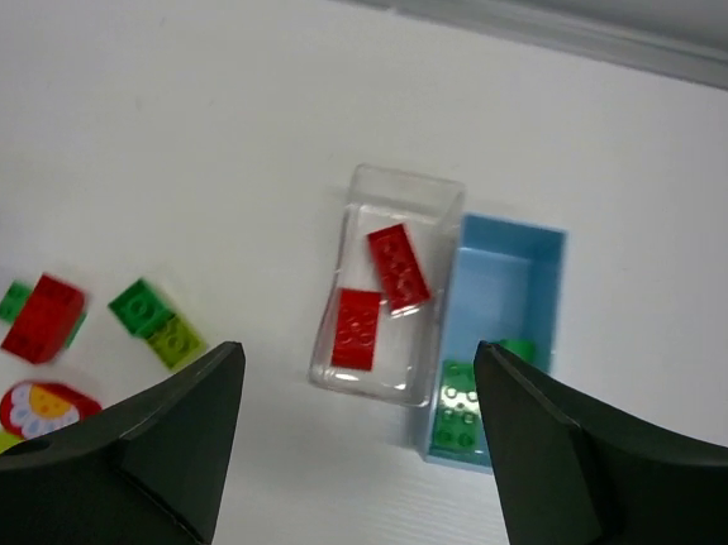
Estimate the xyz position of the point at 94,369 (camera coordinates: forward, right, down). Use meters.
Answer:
(0.387, -0.211, 0.076)

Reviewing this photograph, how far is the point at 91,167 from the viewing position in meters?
0.428

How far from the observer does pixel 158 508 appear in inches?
3.40

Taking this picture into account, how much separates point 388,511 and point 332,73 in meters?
0.369

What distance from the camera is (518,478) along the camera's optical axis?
0.353 feet

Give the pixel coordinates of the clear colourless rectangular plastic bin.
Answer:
[398,186]

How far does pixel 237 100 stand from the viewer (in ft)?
1.458

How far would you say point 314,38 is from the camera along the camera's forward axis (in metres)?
0.460

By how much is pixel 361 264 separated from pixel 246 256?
95mm

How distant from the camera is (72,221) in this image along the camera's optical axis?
0.416 meters

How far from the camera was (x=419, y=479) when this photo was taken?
368mm

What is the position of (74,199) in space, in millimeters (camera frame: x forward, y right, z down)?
(421, -246, -62)

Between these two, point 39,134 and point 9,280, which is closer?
point 9,280

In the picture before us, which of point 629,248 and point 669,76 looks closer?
point 629,248

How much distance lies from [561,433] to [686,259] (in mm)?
404

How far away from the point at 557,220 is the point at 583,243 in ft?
0.092

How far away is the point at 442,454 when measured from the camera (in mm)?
320

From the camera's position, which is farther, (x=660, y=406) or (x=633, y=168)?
(x=633, y=168)

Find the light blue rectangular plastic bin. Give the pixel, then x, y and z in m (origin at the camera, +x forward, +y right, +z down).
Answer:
(510, 249), at (0.395, 0.117, -0.018)
